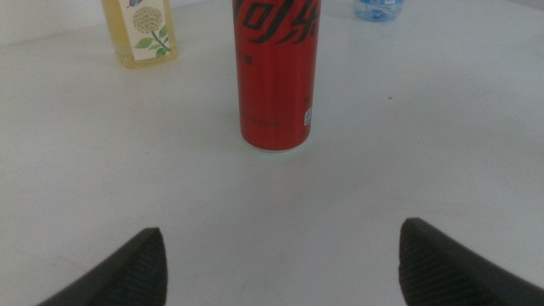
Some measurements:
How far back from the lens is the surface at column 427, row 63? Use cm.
Roughly 42.3 cm.
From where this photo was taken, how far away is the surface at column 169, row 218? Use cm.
Roughly 24.9 cm.
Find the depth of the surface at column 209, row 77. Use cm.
Roughly 40.8 cm.
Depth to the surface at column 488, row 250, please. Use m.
Roughly 0.231 m.
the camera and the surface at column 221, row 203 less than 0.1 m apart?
No.
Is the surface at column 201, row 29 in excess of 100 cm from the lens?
No.
